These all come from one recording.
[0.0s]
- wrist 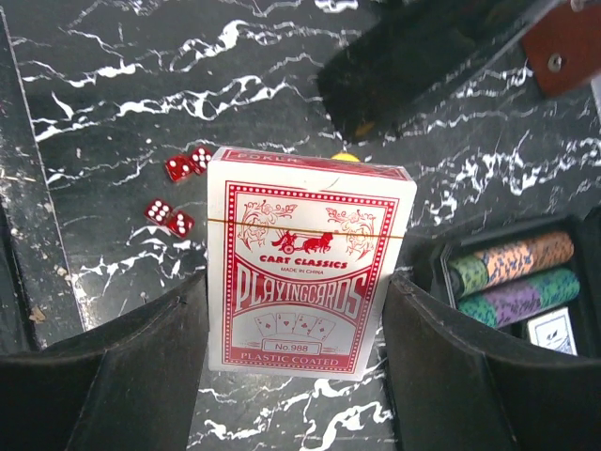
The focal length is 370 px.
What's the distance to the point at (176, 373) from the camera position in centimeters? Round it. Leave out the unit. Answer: 10
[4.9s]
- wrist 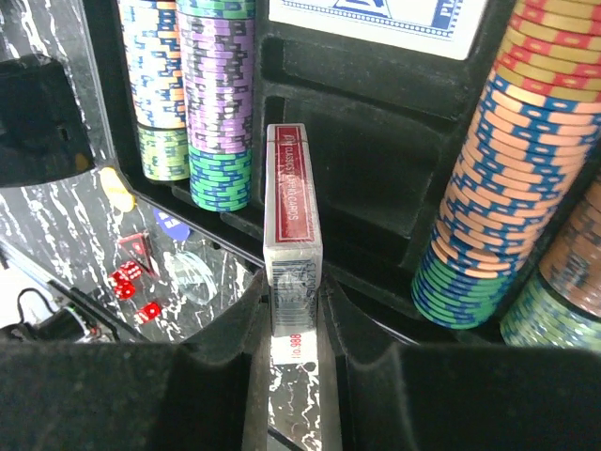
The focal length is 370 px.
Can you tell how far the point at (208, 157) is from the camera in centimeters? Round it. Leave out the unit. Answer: 21
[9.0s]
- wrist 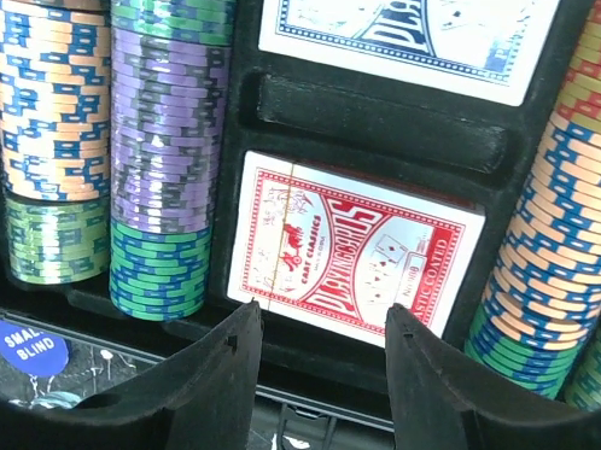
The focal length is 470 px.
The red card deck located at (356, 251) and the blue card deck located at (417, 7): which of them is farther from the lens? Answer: red card deck
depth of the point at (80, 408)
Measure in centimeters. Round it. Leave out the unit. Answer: 7
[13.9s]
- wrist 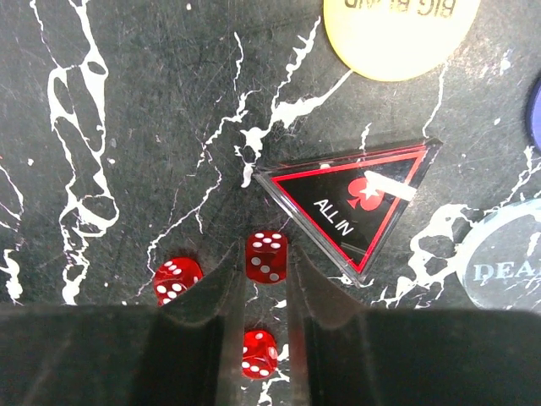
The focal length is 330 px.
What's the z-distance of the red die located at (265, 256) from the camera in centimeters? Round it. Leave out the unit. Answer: 14
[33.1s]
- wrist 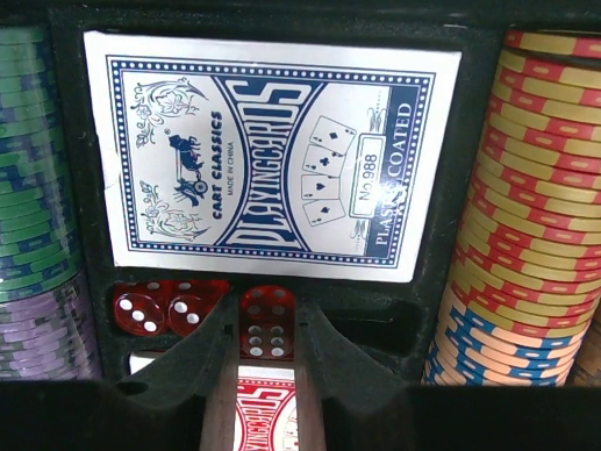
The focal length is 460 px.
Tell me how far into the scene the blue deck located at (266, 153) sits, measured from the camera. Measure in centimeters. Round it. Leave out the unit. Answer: 12
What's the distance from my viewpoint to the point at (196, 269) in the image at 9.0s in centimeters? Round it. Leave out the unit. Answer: 19
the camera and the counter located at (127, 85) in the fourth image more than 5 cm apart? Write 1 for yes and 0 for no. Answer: 1
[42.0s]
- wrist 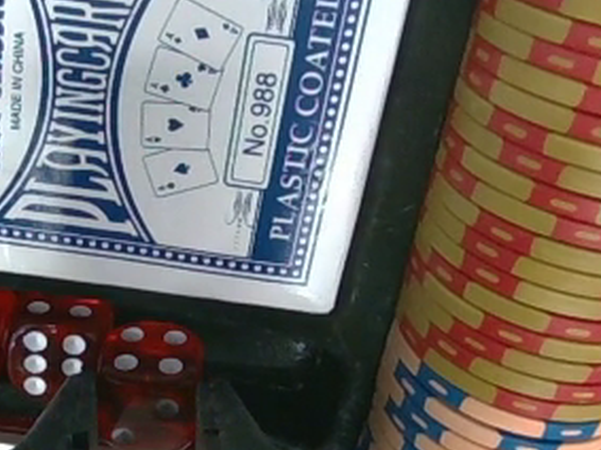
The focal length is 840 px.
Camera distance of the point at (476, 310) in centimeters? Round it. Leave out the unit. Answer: 13
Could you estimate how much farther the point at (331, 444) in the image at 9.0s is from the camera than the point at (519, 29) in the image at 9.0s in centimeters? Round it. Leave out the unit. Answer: 8
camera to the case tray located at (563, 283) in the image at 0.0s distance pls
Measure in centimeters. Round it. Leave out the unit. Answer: 41
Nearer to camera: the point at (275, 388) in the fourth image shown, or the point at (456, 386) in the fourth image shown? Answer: point at (456, 386) in the fourth image shown
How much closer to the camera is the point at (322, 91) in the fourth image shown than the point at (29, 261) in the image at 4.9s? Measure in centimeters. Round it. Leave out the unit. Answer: 58
